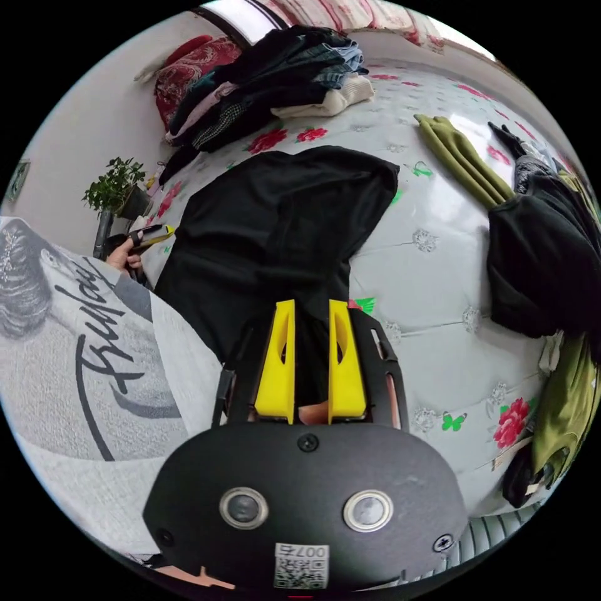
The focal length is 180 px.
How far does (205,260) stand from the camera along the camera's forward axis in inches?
15.52

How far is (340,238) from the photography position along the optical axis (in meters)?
0.255

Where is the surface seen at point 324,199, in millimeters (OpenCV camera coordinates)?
(49, -196, 289)

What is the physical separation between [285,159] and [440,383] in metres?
0.567

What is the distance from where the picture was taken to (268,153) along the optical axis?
38.6cm

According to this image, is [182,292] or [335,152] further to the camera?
[182,292]

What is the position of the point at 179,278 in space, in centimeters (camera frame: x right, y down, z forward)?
(-32.9, -7.7, 42.2)

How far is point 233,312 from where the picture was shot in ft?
1.093

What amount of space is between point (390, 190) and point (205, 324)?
1.478 feet

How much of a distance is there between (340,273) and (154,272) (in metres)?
0.676

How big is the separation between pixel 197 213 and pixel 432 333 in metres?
0.640

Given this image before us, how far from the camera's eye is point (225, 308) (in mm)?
343

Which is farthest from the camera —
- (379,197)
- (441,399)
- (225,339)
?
(225,339)

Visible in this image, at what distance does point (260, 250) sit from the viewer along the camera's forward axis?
318mm

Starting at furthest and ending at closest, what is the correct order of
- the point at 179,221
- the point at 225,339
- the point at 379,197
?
the point at 179,221 → the point at 225,339 → the point at 379,197

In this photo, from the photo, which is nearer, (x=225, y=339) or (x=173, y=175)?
(x=225, y=339)

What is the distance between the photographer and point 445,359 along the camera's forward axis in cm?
19.1

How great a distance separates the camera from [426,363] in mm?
201

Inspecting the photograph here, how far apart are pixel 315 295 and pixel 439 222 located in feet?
0.819

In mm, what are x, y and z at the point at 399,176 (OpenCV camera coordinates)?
(203, -259, 262)

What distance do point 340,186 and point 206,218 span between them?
36.8 cm

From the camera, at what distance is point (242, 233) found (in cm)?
33.8

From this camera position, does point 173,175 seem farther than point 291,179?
Yes
